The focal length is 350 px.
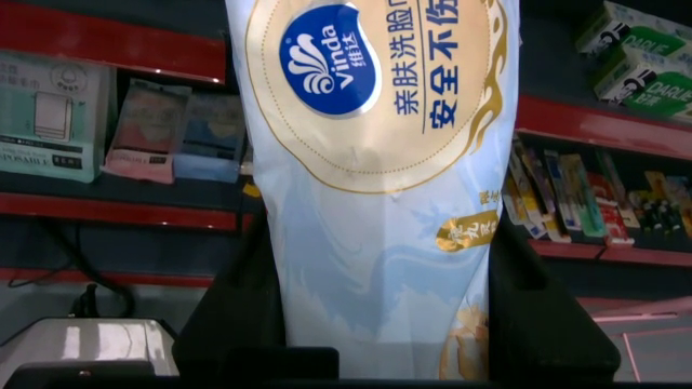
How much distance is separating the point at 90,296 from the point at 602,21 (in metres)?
1.184

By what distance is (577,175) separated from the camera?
912 mm

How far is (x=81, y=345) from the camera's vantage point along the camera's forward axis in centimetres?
80.8

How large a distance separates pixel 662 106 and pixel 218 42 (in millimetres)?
496

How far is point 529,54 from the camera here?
41.7 cm

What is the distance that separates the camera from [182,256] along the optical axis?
1030 millimetres

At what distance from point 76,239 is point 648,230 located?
1508 millimetres

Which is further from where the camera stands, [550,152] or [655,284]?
[655,284]

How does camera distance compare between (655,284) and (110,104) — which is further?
(655,284)

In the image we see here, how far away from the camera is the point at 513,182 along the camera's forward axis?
0.844 metres

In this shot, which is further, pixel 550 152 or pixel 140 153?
pixel 550 152

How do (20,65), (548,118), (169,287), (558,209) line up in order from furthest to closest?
(169,287) → (558,209) → (20,65) → (548,118)

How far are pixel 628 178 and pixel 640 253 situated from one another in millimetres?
211

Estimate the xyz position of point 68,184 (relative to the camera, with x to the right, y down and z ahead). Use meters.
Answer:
(-0.493, -0.027, 0.637)

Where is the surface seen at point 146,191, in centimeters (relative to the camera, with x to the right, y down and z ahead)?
(-36.9, -1.3, 66.7)

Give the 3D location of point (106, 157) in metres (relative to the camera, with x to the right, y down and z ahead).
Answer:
(-0.439, -0.078, 0.658)

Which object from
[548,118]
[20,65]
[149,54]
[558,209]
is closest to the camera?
[149,54]

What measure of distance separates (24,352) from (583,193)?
1.365 m

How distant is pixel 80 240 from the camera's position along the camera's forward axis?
0.981 meters

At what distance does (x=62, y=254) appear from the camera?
3.113 ft

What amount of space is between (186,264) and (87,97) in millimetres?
555

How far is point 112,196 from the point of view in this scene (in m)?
0.652

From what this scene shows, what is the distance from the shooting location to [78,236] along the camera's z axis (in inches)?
38.43
